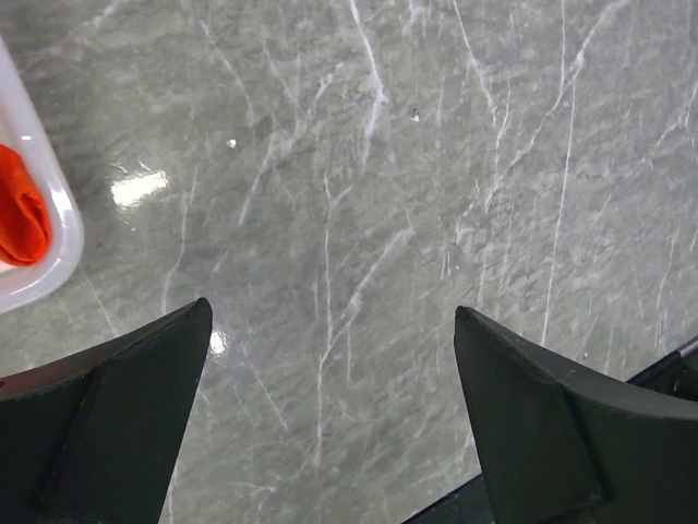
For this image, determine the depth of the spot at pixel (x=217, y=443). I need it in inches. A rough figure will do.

15 in

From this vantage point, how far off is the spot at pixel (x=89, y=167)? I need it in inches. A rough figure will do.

12 in

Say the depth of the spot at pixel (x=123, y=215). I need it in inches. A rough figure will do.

13 in

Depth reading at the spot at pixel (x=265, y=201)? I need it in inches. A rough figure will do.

14 in

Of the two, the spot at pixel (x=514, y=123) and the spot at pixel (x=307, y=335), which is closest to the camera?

the spot at pixel (x=307, y=335)

